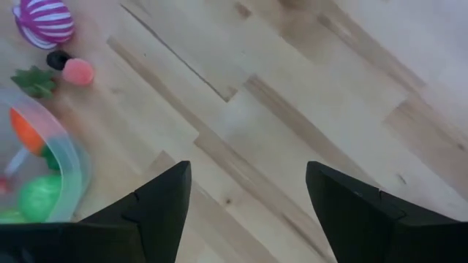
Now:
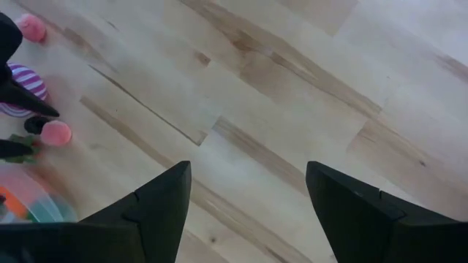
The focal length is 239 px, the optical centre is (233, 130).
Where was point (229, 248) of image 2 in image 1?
[245, 211]
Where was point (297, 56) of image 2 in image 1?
[343, 19]
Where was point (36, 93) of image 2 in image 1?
[61, 26]
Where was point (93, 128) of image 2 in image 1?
[118, 72]
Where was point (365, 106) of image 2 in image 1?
[408, 80]
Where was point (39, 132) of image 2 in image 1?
[61, 68]
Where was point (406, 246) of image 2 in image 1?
on the gripper
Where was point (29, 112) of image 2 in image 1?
[54, 46]
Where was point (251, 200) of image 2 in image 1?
[274, 164]
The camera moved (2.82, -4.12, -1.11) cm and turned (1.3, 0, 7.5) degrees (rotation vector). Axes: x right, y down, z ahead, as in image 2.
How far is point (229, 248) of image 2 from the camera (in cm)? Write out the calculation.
Match in image 1: (245, 211)
Lens distortion: small
With the camera's turn undone = (245, 211) rotated by (-1.3, 0, -7.5) degrees = (256, 215)
Parallax in y = 215 - 248 = -33 px
Pixels from centre = 215 - 130 = 85 px
Depth = (focal length * move down - pixels from centre * move ahead) / parallax = (239 * (-4.12) - 85 * (-1.11)) / (-33) = (-984.68 - (-94.35)) / (-33) = -890.33 / (-33) = 27.0 cm
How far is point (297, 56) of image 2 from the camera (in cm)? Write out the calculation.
Match in image 1: (343, 19)
Lens distortion: small
With the camera's turn undone = (343, 19) rotated by (-1.3, 0, -7.5) degrees = (327, 12)
Parallax in y = 12 - 56 = -44 px
Pixels from centre = 12 - 130 = -118 px
Depth = (focal length * move down - pixels from centre * move ahead) / parallax = (239 * (-4.12) - (-118) * (-1.11)) / (-44) = (-984.68 - 130.98) / (-44) = -1115.66 / (-44) = 25.4 cm
